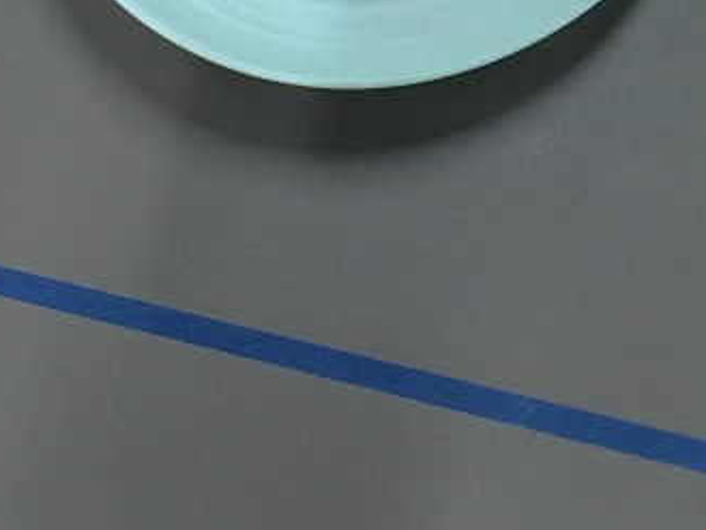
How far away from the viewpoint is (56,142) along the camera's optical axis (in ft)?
1.118

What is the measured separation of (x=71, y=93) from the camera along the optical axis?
343mm

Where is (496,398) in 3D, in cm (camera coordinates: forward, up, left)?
(32.9, -4.4, -4.7)

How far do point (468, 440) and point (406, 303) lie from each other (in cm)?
5.0

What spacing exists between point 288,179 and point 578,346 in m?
0.110

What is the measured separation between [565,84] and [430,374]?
0.106m

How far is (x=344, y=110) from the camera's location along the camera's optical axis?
1.120 feet

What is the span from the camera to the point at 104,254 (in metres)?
0.336

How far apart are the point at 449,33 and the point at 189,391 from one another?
5.67 inches

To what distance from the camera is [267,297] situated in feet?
1.094

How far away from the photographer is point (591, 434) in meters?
0.327

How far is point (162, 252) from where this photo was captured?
0.336 m

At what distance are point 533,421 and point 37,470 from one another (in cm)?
16.7

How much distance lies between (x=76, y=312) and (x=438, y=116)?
13.9cm

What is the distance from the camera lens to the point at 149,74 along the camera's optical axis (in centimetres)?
34.4

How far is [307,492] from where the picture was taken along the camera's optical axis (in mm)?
326

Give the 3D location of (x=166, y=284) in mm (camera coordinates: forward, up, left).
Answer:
(334, -6, 64)

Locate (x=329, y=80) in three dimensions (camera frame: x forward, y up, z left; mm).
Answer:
(316, 58, 8)
